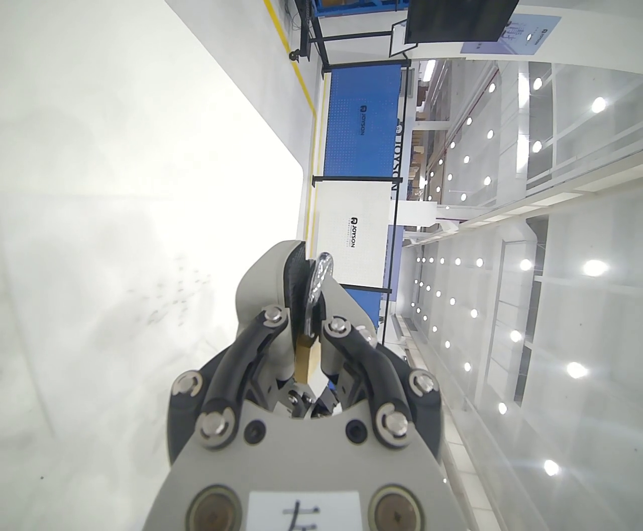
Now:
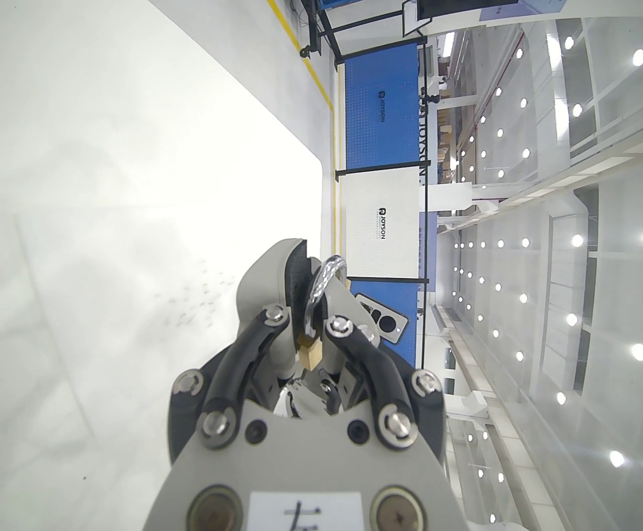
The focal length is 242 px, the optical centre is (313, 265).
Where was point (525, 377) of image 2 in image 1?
[471, 387]
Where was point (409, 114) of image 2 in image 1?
[387, 131]
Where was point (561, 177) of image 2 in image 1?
[516, 206]
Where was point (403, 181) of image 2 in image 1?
[375, 193]
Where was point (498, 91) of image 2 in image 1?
[469, 120]
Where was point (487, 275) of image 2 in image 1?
[443, 290]
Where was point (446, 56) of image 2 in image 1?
[426, 81]
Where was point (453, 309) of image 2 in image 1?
[411, 319]
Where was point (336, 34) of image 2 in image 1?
[326, 43]
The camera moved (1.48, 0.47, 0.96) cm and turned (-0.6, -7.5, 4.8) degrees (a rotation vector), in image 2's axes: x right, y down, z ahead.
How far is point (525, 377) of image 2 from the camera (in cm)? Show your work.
In image 1: (471, 387)
Lens distortion: too large to triangulate
Estimated depth ≈ 504.7 cm
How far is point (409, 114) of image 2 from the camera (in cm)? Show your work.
In image 1: (387, 131)
Lens distortion: small
Without the rotation = (387, 131) rotated by (0.6, 7.5, -4.8) degrees = (411, 114)
Parallax in x = 411 - 409 = 2 px, too small to triangulate
Estimated depth ≈ 282.4 cm
